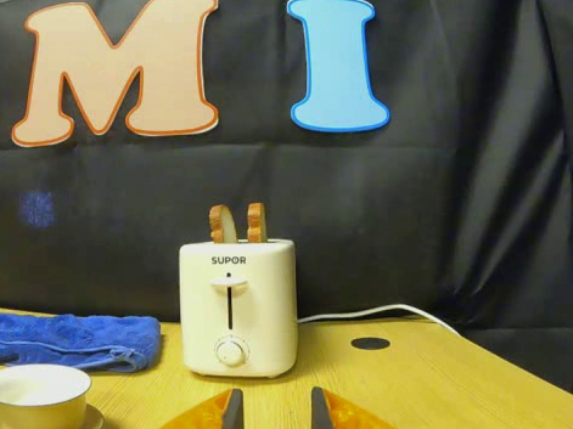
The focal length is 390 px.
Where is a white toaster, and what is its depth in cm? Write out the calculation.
Location: (235, 275)
Edge pixels: (180, 311), (294, 307)
Size in the image = sqrt((294 - 180)^2 + (311 - 307)^2) = 114 px
True size: about 12.4 cm
Depth = focal length * true size / size in the image = 390 * 12.4 / 114 = 42.4 cm
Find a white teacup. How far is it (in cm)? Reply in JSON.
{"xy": [34, 394], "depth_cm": 22.3}
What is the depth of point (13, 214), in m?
0.586
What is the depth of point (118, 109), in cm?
57.4
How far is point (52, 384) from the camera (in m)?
0.240
